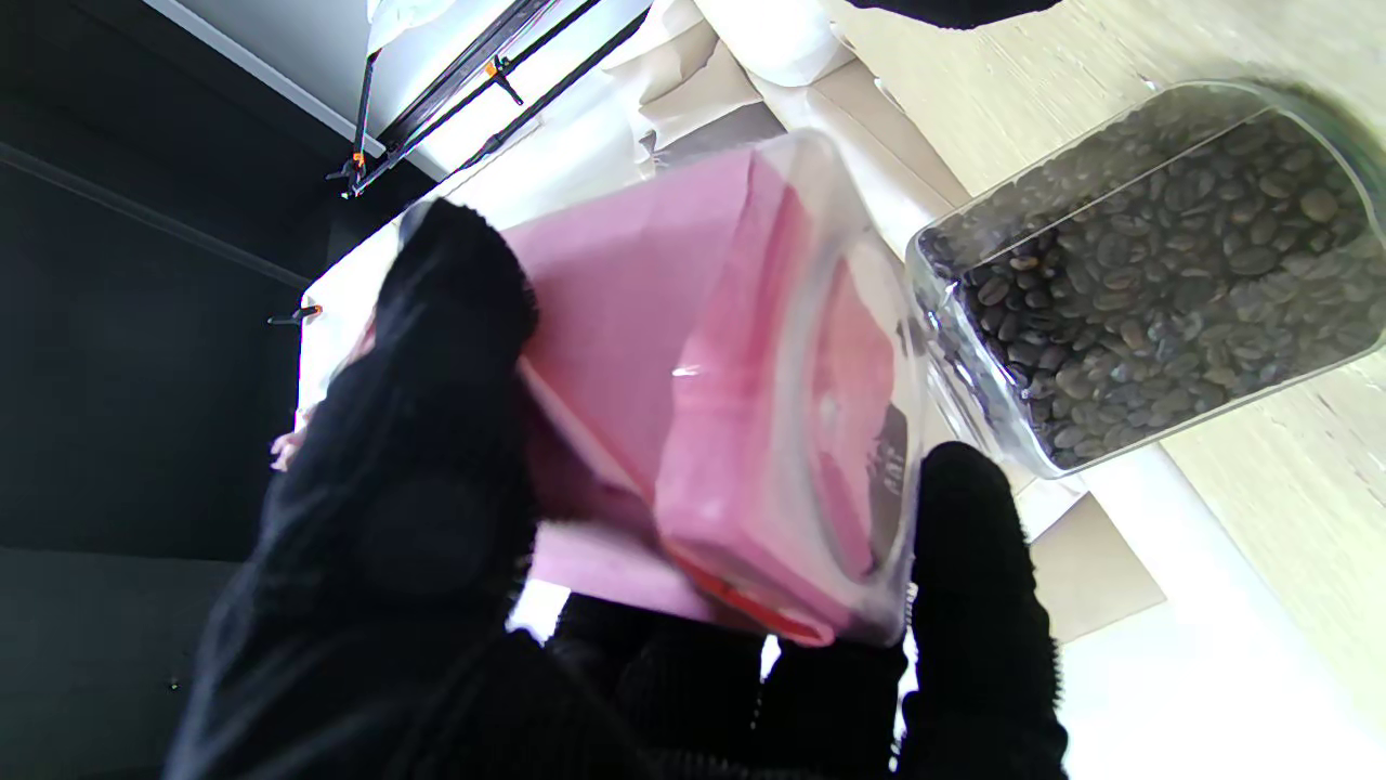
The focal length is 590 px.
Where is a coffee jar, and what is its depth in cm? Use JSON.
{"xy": [1152, 283], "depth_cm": 19.2}
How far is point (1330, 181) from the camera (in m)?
0.172
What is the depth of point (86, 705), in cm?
156.8
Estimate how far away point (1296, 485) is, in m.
0.309
